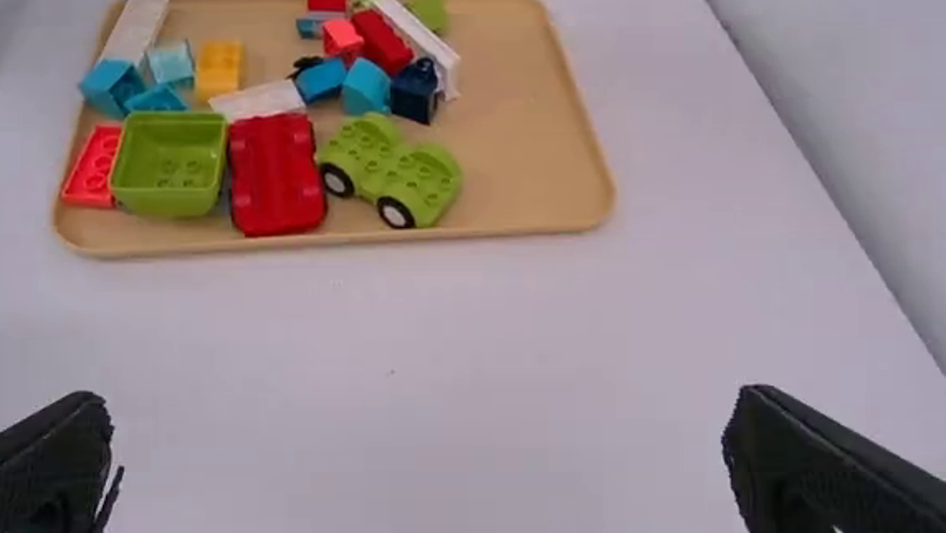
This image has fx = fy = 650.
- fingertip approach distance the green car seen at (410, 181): 32 centimetres
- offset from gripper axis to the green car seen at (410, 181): left by 1 centimetre / down by 11 centimetres
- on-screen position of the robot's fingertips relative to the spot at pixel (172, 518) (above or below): above
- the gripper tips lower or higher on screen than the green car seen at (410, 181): lower
